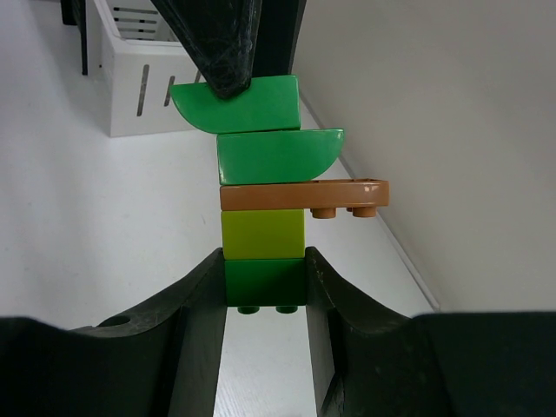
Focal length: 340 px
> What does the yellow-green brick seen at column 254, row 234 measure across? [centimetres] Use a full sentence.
The width of the yellow-green brick seen at column 254, row 234 is 1.8 centimetres.
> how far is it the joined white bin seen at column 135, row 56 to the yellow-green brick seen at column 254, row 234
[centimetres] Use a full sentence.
Measured in 3D, the distance from the joined white bin seen at column 135, row 56 to the yellow-green brick seen at column 254, row 234 is 29.7 centimetres.
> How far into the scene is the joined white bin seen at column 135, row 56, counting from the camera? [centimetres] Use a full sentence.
The joined white bin seen at column 135, row 56 lies at roughly 33.9 centimetres from the camera.
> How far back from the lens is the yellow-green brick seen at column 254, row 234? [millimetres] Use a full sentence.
Measured from the camera, the yellow-green brick seen at column 254, row 234 is 130 millimetres away.
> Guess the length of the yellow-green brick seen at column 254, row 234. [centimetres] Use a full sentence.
The span of the yellow-green brick seen at column 254, row 234 along its longest direction is 3.1 centimetres.
